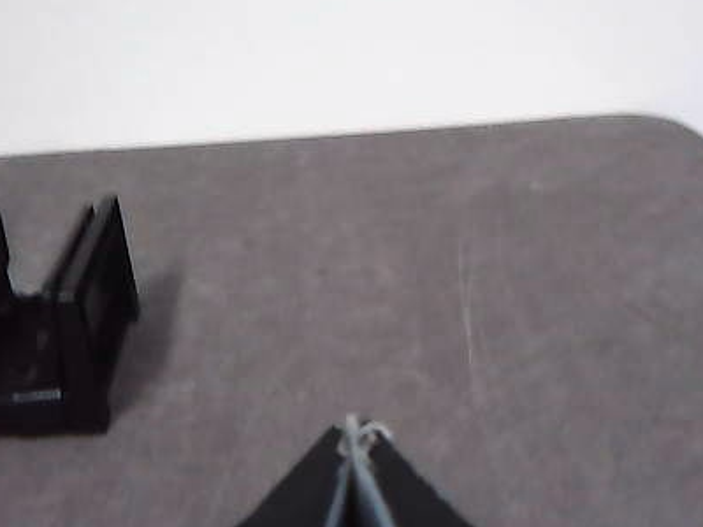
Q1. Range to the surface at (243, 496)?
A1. Depth: 34.4 cm.

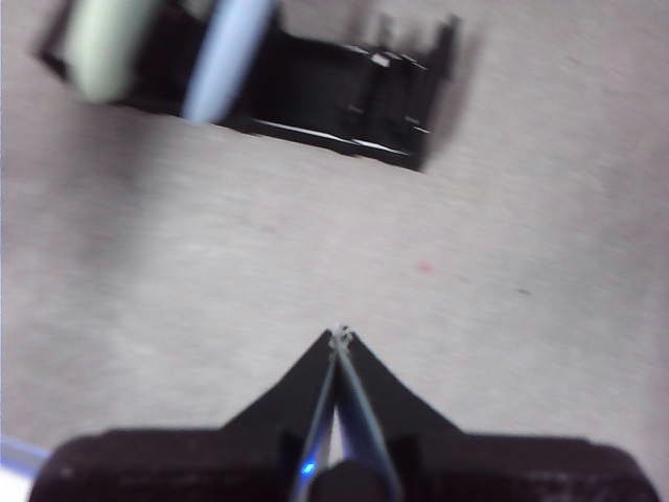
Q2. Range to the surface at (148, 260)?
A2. Depth: 47.2 cm.

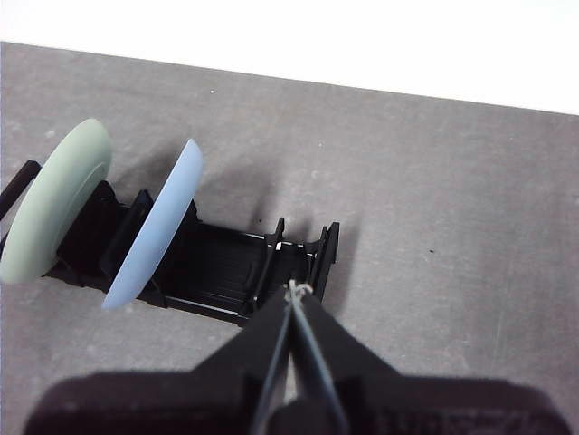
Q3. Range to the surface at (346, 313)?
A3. Depth: 47.4 cm.

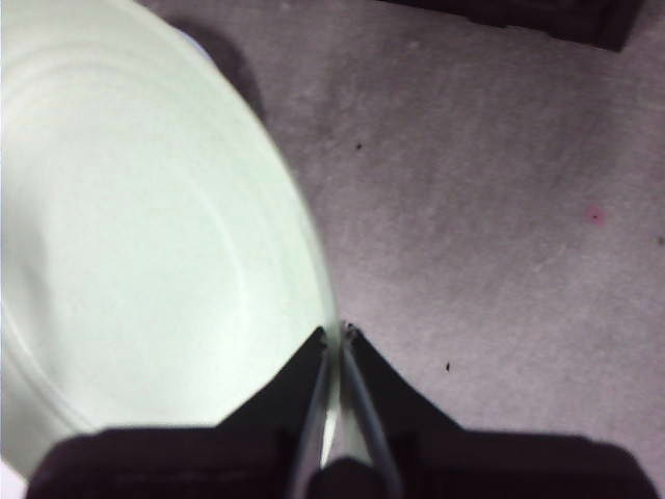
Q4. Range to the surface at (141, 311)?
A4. Depth: 18.3 cm.

